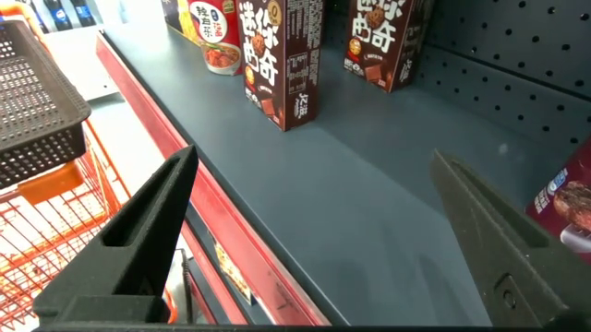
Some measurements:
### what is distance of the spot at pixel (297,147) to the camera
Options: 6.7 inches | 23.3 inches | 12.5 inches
12.5 inches

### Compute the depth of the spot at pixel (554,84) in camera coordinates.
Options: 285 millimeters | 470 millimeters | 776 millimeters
285 millimeters

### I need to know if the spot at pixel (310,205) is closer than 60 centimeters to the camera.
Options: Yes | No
Yes

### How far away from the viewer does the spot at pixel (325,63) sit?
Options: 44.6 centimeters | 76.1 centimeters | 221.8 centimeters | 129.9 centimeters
44.6 centimeters

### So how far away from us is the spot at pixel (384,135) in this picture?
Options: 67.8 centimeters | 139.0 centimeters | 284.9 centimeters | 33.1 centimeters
33.1 centimeters

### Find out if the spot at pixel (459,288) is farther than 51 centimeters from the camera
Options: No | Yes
No

